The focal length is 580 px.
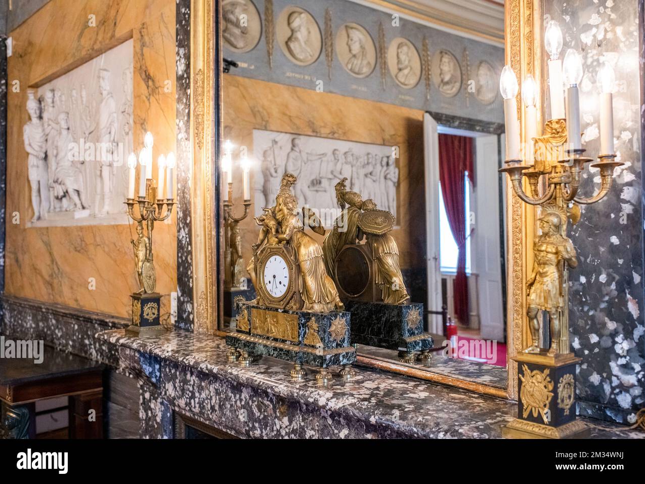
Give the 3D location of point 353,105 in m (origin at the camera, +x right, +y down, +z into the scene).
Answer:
(0.16, -0.70, 2.97)

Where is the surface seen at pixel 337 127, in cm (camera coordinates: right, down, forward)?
(8, -60, 307)

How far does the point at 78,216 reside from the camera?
18.8ft

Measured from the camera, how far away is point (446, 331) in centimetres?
254

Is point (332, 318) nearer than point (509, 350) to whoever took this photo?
No

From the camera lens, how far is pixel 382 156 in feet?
9.17

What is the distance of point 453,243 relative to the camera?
244 centimetres

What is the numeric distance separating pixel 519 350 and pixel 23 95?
672 cm

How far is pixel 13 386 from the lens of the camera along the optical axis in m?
4.60

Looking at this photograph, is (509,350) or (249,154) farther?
(249,154)

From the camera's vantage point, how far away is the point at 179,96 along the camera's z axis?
4090 mm

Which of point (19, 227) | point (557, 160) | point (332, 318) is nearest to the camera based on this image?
point (557, 160)

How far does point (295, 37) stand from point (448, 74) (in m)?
1.17

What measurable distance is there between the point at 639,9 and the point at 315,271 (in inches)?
63.7

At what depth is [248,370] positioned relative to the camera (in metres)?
2.94

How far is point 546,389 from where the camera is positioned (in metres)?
1.82

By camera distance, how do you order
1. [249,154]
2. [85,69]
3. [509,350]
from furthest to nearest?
1. [85,69]
2. [249,154]
3. [509,350]

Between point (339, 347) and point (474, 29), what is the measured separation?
149cm

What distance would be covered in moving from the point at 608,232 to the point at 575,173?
0.33m

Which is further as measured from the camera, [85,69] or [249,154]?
[85,69]

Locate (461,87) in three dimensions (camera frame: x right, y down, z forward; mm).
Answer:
(572, -635, 2397)

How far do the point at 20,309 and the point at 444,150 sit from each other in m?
6.08

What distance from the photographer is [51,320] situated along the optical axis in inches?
241
